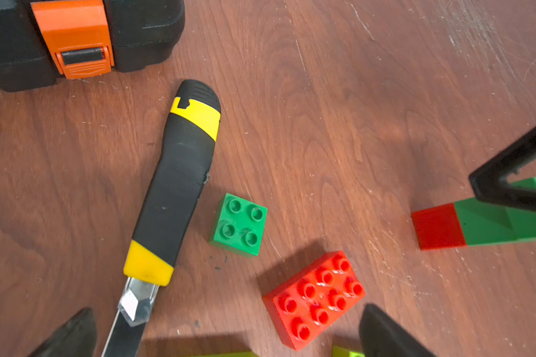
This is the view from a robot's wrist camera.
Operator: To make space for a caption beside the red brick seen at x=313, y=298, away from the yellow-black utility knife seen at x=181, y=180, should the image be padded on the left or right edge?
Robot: Right.
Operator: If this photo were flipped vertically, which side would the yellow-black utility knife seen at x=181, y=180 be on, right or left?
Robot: Left.
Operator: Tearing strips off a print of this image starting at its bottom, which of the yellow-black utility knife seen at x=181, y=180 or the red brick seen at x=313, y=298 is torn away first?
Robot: The red brick.
